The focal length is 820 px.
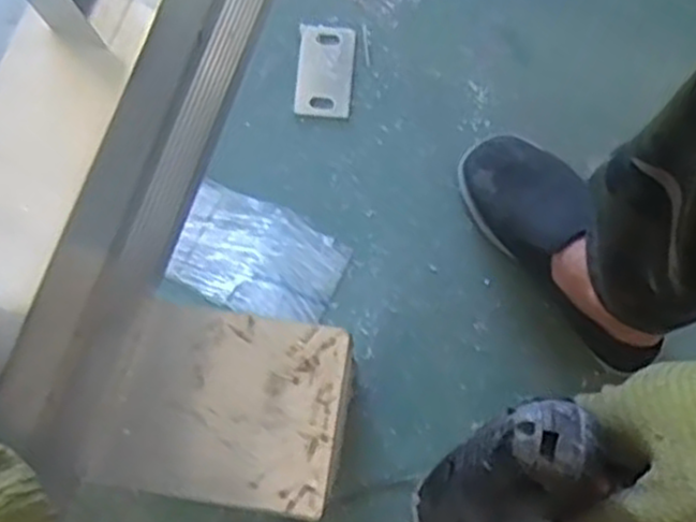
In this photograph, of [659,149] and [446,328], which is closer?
[659,149]

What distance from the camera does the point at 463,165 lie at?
2.613ft

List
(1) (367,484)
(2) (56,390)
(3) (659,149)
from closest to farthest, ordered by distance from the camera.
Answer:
(2) (56,390)
(3) (659,149)
(1) (367,484)

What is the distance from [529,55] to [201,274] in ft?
1.295

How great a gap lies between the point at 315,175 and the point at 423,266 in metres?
0.141

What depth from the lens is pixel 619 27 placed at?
0.826 meters

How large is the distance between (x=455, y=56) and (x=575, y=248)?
25.3 centimetres

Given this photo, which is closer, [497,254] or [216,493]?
[216,493]

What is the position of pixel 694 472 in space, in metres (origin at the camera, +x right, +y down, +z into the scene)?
(0.129, 0.079, 0.305)

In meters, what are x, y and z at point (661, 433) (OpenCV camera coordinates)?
(0.122, 0.067, 0.319)

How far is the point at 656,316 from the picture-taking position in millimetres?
627

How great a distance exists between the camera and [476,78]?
0.827 m

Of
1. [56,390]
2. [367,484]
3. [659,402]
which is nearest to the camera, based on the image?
[659,402]

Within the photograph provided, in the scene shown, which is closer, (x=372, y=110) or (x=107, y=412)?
(x=107, y=412)

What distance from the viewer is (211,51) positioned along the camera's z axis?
0.418 metres

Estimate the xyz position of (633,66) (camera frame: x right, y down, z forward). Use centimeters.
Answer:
(28.7, -19.6, 82.2)

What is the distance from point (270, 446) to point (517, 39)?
1.801 ft

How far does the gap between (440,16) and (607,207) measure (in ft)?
1.156

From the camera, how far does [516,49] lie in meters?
0.829

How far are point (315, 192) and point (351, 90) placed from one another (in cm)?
11.1

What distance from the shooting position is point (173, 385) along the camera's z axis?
0.448 metres

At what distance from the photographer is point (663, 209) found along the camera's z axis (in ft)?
1.749

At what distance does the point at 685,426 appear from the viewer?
1.031ft
